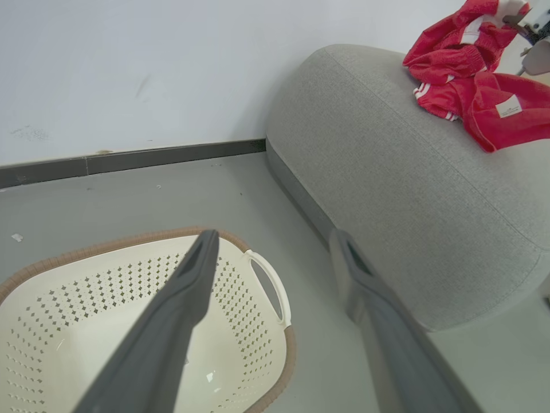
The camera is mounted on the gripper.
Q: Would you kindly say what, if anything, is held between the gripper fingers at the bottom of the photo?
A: Nothing is held between those gripper fingers; they are open and empty.
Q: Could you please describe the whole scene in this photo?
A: The photo looks down at a grey floor beside a pale wall with a dark skirting board. A cream perforated basket with a brown rim stands at the lower left, and a rounded grey upholstered seat is on the right with a red garment on top. Two gripper fingers reach in from the bottom, and part of some other equipment shows at the upper right.
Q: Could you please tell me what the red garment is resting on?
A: The grey upholstered seat
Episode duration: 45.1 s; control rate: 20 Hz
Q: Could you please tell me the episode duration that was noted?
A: 45.1 s
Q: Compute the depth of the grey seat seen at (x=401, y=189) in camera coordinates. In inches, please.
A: 16.6 inches
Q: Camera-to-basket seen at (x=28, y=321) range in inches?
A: 11.6 inches
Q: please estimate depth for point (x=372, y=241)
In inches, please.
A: 19.0 inches
